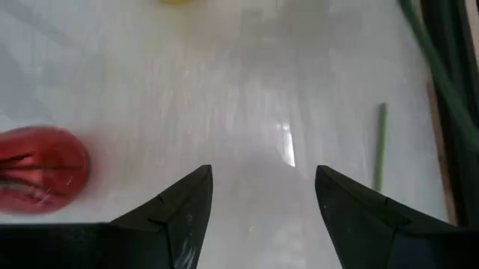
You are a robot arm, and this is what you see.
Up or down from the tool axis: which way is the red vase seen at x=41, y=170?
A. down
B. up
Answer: A
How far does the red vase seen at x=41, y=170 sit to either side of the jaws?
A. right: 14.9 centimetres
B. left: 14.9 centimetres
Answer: B
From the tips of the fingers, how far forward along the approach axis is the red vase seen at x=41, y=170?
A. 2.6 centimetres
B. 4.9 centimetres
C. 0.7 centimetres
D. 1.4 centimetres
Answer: B
